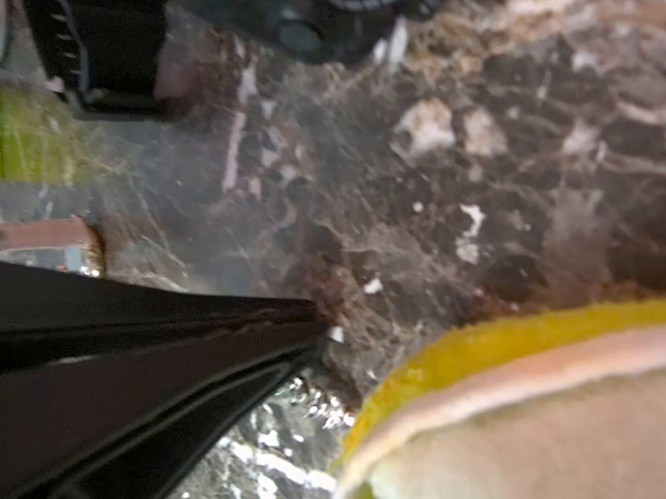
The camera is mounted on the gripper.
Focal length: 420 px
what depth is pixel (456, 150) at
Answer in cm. 9.1 cm
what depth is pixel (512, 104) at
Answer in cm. 8.2 cm
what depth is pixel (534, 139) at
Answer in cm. 7.9 cm
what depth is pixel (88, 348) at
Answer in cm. 9.4 cm
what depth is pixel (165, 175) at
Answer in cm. 17.5 cm
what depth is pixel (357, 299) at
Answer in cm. 11.4 cm
